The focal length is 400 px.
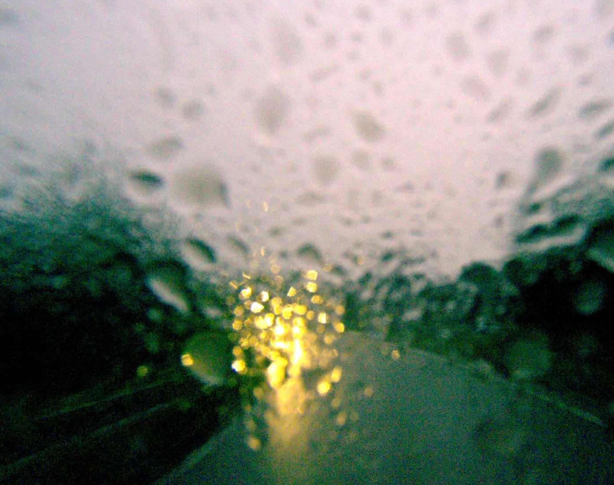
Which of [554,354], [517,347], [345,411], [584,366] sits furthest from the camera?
[517,347]

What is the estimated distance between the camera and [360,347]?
70.3 feet

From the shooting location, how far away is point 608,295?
1392cm

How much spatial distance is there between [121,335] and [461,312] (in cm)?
6118

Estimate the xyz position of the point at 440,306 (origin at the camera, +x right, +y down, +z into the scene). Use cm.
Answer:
(2499, 1150, 7249)

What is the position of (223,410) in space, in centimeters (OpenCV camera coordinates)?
(-161, 319, 761)

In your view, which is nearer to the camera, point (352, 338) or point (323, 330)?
point (352, 338)

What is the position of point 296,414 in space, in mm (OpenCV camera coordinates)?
(-212, 3160, 7171)

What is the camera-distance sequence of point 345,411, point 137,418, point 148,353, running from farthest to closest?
point 148,353, point 345,411, point 137,418

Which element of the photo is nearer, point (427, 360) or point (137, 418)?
point (137, 418)

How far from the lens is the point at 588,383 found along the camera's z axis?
9515mm

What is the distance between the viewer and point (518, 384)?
912cm

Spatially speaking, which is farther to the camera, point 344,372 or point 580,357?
point 580,357

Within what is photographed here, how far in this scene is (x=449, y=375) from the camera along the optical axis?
1140 centimetres

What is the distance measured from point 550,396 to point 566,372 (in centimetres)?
708

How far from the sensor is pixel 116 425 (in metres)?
4.98

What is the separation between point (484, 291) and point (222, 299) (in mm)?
35969

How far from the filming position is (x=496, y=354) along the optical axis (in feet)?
63.1

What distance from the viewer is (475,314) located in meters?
68.1

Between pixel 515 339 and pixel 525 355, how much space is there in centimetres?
363

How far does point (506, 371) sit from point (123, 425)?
10874 millimetres

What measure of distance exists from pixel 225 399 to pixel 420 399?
4.24 m

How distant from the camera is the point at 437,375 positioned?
11625 millimetres
